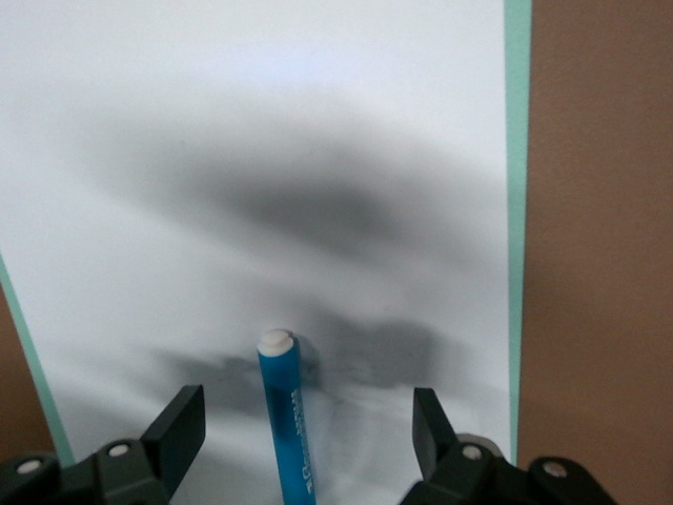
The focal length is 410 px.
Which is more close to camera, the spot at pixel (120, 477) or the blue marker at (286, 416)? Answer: The spot at pixel (120, 477).
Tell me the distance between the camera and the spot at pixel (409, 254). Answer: 168 mm.
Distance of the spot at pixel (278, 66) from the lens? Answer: 150 mm.
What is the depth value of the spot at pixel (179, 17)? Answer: 146 mm.
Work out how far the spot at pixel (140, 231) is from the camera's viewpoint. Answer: 166 mm.
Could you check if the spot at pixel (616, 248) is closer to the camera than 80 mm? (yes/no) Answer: No.
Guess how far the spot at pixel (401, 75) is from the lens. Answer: 151 mm.
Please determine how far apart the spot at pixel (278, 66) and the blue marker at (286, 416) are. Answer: 140 mm.
